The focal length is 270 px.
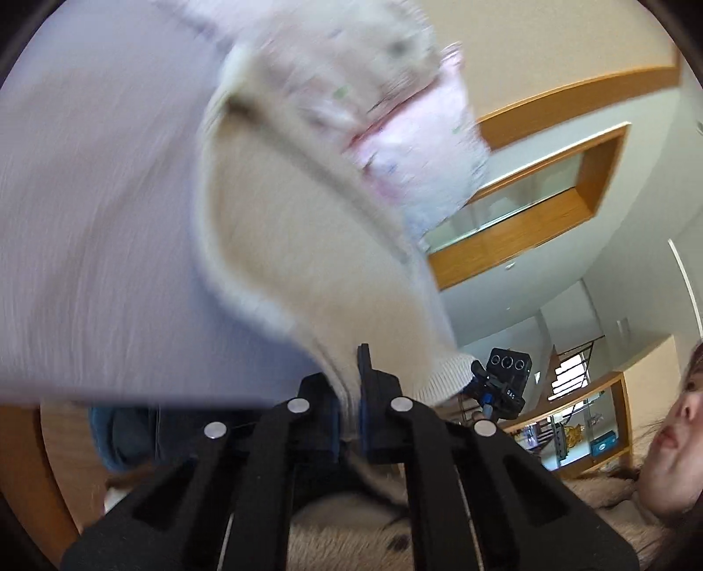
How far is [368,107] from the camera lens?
438 millimetres

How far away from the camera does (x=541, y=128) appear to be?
0.64m

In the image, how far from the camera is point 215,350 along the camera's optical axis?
122 millimetres

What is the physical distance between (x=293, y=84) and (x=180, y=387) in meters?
0.41

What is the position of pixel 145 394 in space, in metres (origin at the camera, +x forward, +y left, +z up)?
(0.082, 0.084, -0.046)

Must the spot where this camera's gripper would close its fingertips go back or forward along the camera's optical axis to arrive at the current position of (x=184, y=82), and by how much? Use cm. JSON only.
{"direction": "forward", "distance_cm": 2.8}

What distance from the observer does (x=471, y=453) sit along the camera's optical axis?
61 mm

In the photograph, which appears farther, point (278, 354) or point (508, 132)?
point (508, 132)

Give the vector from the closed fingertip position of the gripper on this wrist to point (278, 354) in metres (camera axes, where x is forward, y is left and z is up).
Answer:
(0.020, 0.040, -0.006)

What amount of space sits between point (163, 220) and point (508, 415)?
559 millimetres

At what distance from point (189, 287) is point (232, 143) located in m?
0.14

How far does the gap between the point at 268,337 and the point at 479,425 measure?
0.397 feet

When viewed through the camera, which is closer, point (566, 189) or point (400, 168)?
point (400, 168)

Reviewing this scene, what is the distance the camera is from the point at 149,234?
4.41 inches

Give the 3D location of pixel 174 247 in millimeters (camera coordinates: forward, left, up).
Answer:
(123, 94, 21)

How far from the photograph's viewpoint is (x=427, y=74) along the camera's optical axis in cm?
44.3

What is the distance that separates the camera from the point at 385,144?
0.54 m

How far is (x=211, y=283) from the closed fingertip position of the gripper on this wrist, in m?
0.08

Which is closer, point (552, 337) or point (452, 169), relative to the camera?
point (452, 169)

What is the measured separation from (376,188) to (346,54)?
338mm

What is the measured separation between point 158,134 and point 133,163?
0.04m

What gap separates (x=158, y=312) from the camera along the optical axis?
0.342ft

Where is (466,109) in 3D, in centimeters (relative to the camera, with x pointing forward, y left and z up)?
(52.4, -30.2, 44.5)

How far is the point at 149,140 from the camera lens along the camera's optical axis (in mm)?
121

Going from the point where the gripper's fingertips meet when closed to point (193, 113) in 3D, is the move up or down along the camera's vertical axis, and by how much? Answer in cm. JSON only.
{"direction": "up", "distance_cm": 17.8}

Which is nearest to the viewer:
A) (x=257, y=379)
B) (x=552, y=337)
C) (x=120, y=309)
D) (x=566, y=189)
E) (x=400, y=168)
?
(x=120, y=309)

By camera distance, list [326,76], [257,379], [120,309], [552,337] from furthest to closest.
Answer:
[552,337]
[326,76]
[257,379]
[120,309]
